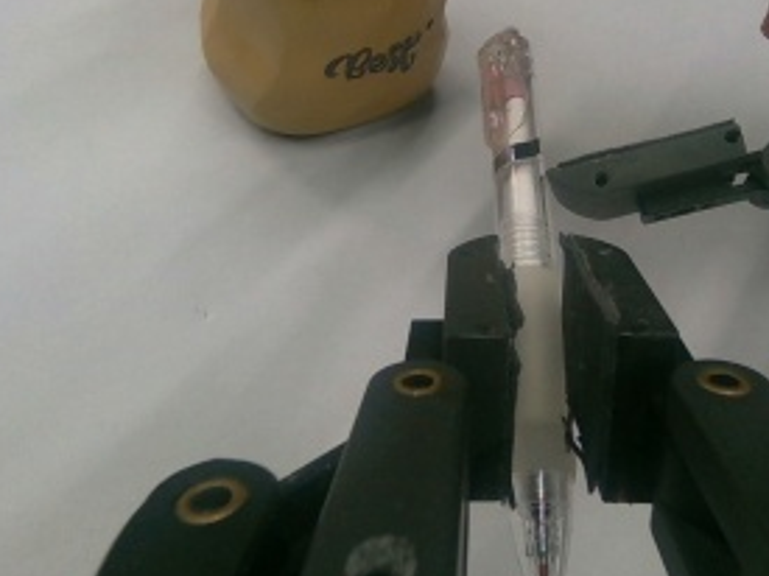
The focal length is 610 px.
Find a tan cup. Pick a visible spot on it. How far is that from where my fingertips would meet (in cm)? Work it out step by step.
Where the fingertips would meet: pixel (524, 290), depth ~ 11.2 cm
Tan cup: pixel (322, 12), depth ~ 17.2 cm
Forward = object depth - fingertip depth = 17.2 - 11.2 = 6.0 cm
Right of the fingertips ~ -5.2 cm
Down from the fingertips ~ -7.8 cm
Straight-line distance = sqrt(forward**2 + right**2 + down**2) = sqrt(6.0**2 + (-5.2)**2 + (-7.8)**2) = 11.1 cm
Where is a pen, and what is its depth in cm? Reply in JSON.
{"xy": [541, 462], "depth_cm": 8.6}
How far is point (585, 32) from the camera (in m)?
0.279
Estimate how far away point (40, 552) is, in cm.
13.6
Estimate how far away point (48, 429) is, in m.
0.150
